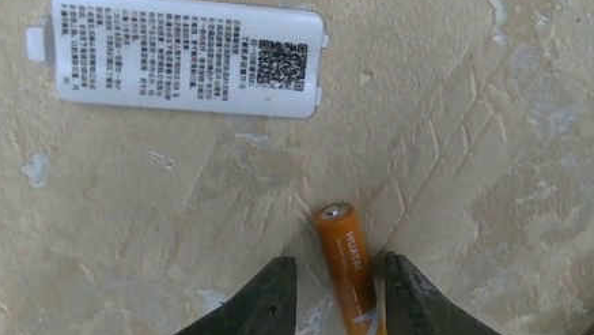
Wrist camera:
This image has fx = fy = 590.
Question: What is the lateral distance, with direction, from the gripper tips to the white battery cover at <185, 53>? Round it. Reply in plain English.
Answer: Best guess: 3 centimeters left.

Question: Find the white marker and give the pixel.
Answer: I'd need a view that shows the white marker, and this one doesn't.

